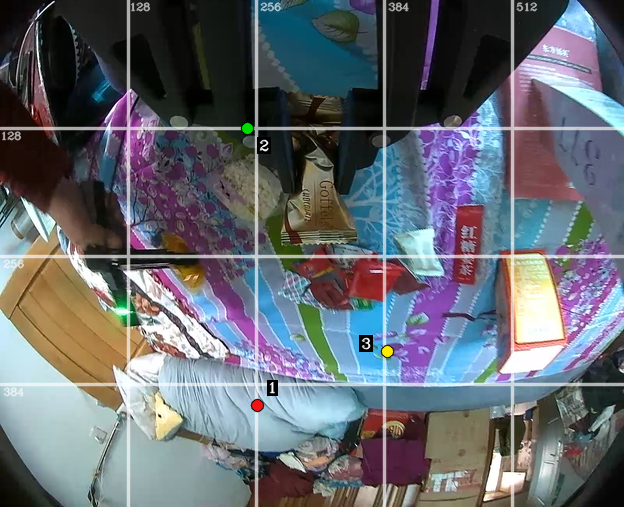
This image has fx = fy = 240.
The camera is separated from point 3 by 0.50 meters.
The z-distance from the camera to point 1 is 0.76 meters.
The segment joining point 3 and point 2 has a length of 0.55 meters.
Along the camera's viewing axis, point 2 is 0.07 meters out.
